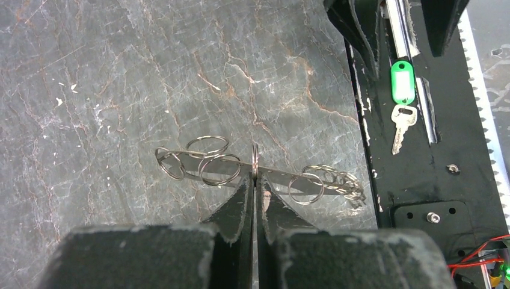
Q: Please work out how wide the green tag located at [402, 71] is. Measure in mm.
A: about 23 mm
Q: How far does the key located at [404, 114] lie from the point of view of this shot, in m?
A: about 0.271 m
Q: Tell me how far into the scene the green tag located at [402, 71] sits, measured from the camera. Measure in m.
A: about 0.275 m
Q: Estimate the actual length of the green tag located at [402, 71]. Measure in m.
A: about 0.048 m
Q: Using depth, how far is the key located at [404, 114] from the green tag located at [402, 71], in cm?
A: about 4.6 cm
